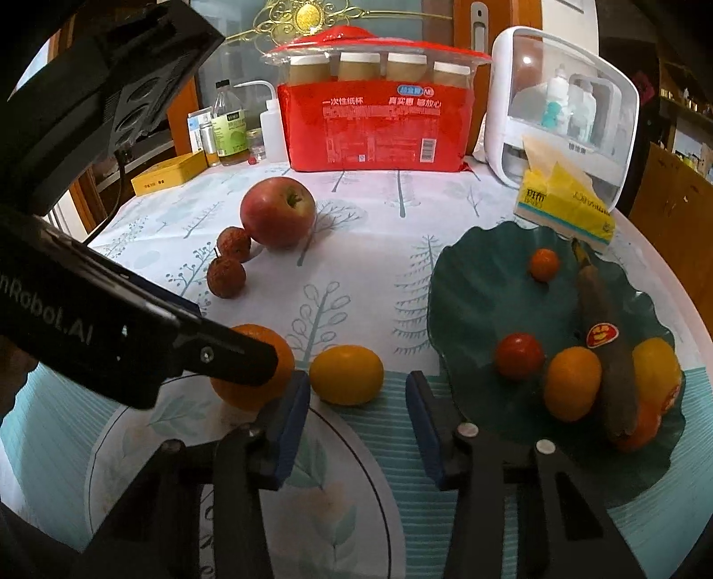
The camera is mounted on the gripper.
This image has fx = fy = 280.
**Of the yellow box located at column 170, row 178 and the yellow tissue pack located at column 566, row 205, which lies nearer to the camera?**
The yellow tissue pack

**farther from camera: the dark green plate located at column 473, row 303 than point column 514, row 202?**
No

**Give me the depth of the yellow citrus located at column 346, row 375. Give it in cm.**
12.1 centimetres

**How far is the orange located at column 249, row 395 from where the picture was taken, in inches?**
4.6 inches

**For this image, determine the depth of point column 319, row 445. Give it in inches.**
4.8 inches

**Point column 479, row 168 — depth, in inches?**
16.3 inches

